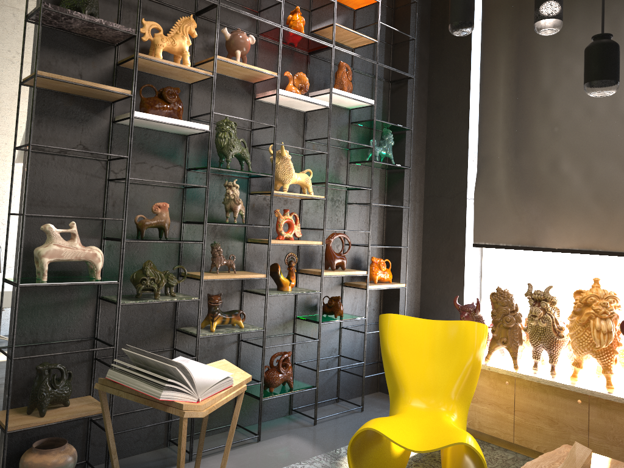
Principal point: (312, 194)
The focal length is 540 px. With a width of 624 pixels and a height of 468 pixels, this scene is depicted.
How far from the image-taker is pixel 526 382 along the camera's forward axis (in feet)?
11.3

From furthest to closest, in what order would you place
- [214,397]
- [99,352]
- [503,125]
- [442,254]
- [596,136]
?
1. [442,254]
2. [503,125]
3. [596,136]
4. [99,352]
5. [214,397]

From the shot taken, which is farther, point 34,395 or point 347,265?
point 347,265

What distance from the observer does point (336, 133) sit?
4377mm

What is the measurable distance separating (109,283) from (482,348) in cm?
212

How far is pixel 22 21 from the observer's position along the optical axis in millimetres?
2864

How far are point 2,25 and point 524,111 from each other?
3574 mm

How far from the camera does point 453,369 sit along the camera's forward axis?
3.10 m

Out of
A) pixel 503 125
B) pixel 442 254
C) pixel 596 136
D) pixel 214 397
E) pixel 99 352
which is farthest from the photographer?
pixel 442 254

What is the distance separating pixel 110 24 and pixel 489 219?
3.14m

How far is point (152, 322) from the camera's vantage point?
327cm

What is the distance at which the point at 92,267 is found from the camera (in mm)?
2891

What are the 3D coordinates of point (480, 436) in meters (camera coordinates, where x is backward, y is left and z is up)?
(-3.68, -1.15, -1.65)

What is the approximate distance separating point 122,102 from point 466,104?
2855 millimetres

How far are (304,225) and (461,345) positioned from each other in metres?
1.51

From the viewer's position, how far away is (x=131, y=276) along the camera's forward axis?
301 centimetres

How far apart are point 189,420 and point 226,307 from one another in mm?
737

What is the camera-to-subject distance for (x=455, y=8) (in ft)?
8.67

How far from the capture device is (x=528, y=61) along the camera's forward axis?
4228 millimetres

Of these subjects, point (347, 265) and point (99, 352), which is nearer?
point (99, 352)

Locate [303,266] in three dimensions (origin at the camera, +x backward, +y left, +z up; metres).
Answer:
(-4.11, 0.07, -0.55)

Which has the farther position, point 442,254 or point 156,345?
point 442,254

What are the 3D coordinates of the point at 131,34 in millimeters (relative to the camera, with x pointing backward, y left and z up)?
(-2924, 977, 871)
